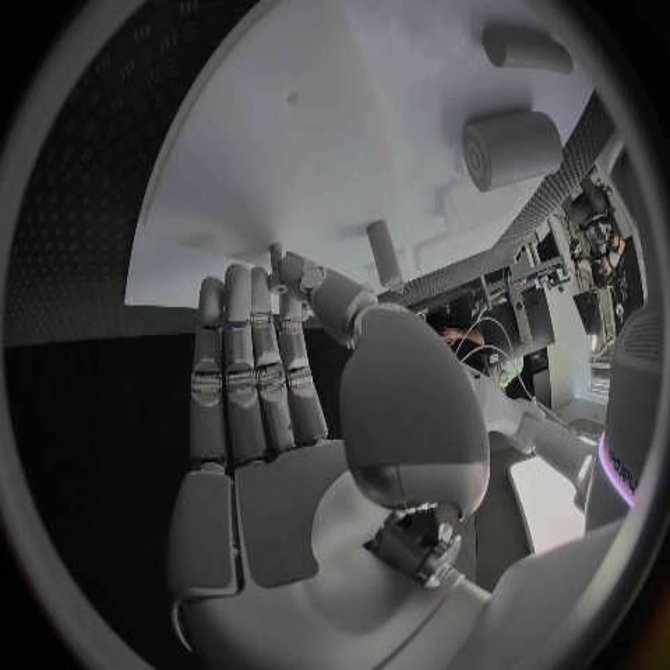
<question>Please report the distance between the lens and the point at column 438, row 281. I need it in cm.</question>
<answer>43.4 centimetres</answer>
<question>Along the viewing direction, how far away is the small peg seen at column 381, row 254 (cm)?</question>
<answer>11.9 centimetres</answer>
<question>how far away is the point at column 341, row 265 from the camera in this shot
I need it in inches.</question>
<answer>7.7 inches</answer>
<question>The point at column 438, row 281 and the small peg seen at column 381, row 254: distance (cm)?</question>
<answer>40.7 centimetres</answer>
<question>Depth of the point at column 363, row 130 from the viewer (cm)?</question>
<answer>6.6 centimetres</answer>
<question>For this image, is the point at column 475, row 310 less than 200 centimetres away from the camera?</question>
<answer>yes</answer>
